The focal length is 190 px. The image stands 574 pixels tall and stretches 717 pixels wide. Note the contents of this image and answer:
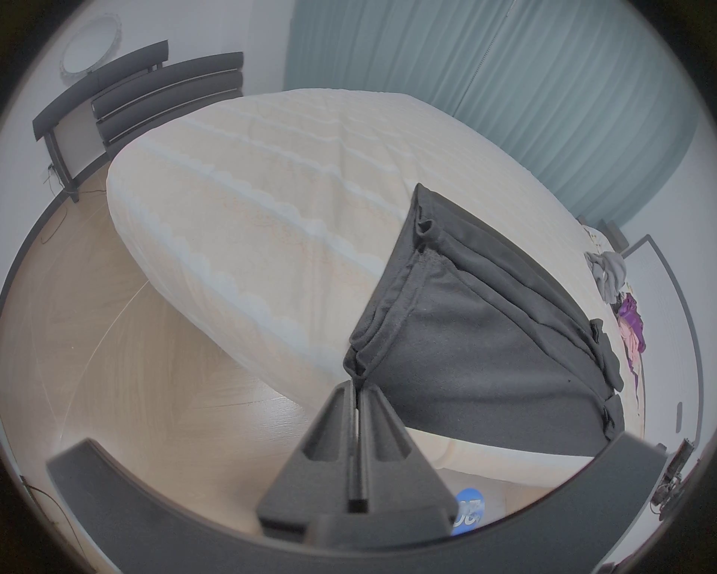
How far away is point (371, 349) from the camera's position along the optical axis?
118mm

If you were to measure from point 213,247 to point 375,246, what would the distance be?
0.127 m

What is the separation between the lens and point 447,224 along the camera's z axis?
18.1 centimetres

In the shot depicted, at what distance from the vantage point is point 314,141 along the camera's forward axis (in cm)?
22.1

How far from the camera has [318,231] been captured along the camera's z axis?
0.149 m

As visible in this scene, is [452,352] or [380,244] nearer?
[452,352]

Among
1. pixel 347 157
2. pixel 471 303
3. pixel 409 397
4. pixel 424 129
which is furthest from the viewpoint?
pixel 424 129

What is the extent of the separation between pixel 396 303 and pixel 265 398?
0.485m

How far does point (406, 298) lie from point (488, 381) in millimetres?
96

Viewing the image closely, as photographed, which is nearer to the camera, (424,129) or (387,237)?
(387,237)

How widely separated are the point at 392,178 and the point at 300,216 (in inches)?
5.38

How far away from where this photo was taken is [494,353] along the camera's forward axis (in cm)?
13.8

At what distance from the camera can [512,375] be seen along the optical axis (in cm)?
13.2

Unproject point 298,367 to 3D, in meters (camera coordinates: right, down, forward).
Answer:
(-0.039, 0.053, 0.119)

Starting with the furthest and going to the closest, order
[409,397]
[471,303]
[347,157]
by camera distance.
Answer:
1. [347,157]
2. [471,303]
3. [409,397]

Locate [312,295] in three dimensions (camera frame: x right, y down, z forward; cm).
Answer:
(-3.0, 0.5, 12.5)

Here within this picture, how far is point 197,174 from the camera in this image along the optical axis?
0.476 ft

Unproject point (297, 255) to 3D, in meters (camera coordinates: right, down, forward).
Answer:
(-0.043, -0.022, 0.134)

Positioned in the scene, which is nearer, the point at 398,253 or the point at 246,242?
the point at 246,242

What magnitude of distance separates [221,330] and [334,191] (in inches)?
6.26

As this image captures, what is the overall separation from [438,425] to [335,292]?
122 millimetres

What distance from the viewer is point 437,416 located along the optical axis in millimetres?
117

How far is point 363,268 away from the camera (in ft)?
0.476
